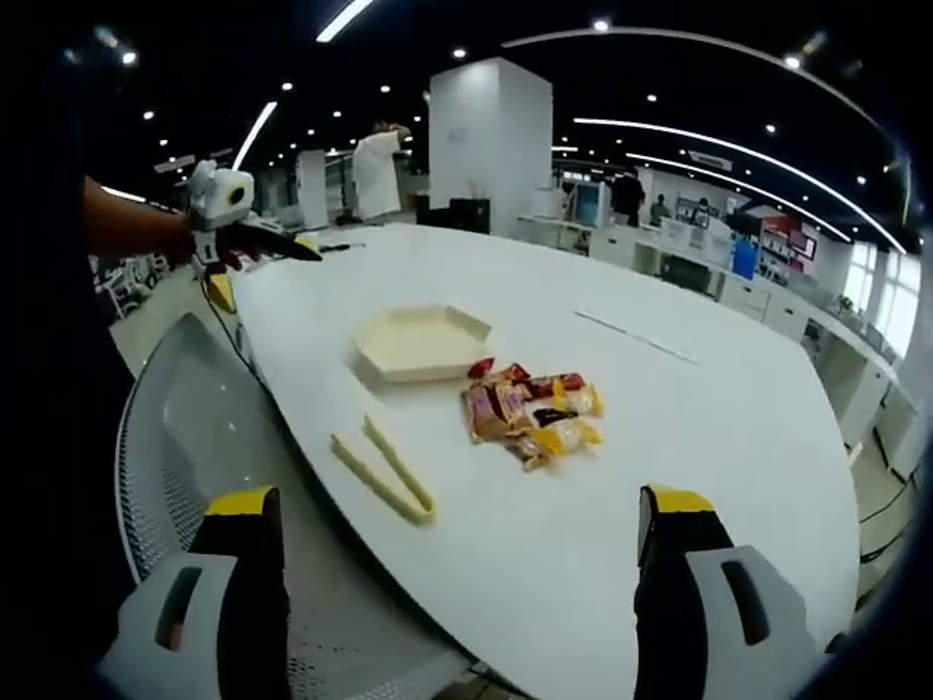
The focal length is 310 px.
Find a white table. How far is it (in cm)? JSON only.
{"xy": [700, 438], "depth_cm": 30.6}
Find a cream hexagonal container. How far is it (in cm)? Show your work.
Pixel: (422, 340)
Opposite edges: (353, 344), (487, 344)
Size in the image = 487 - 353 = 134 px
Actual size ≈ 21.2 cm
Distance from the camera = focal length * actual size / size in the image = 310 * 21.2 / 134 = 49.0 cm
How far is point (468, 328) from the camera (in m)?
0.52
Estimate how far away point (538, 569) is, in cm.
19.7
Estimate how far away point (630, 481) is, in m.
0.27
